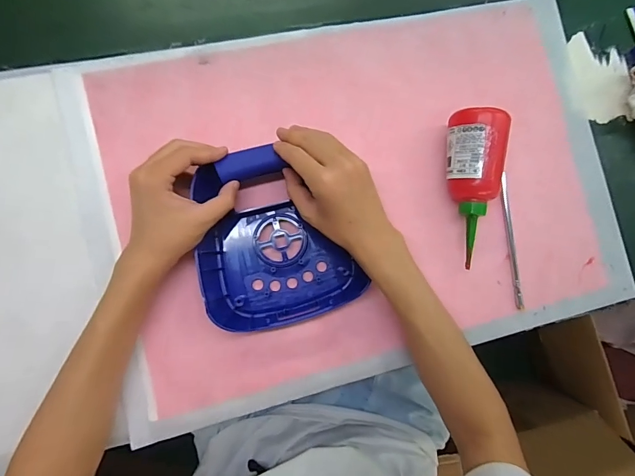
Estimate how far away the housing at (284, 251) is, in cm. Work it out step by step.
Edge pixels: (227, 154), (303, 321)
True span: about 19.0 cm
Apparent span = sqrt((303 - 227)^2 + (321 - 154)^2) = 183 px
Focal length: about 370 px
Depth = focal length * true span / apparent span = 370 * 19.0 / 183 = 38.4 cm
